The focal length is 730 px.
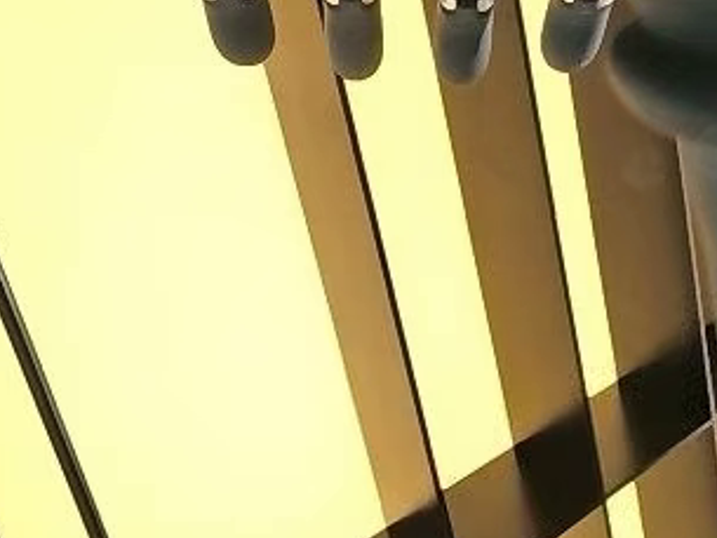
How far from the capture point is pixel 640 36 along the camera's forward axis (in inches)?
2.52

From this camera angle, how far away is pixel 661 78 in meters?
0.062

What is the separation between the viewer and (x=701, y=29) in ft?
0.184

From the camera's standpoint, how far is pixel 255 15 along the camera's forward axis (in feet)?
0.522
